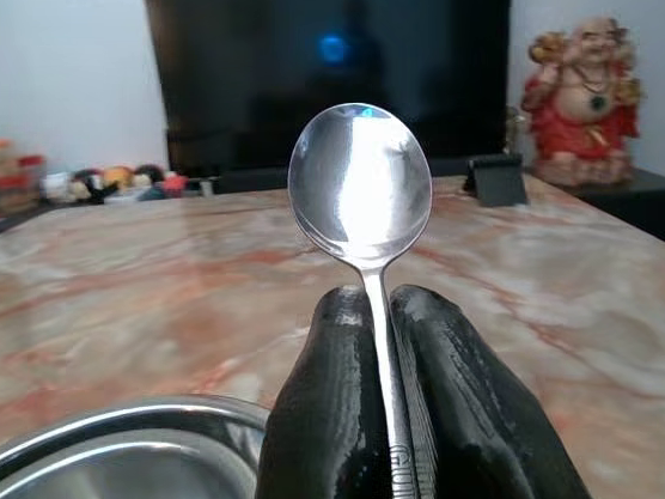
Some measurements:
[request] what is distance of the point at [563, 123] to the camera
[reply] It's 52.9 in away.
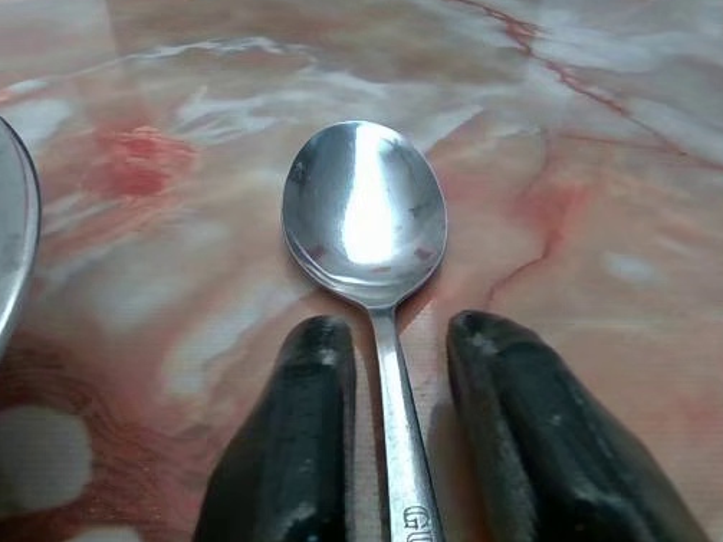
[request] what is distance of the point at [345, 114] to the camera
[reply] It's 8.1 in away.
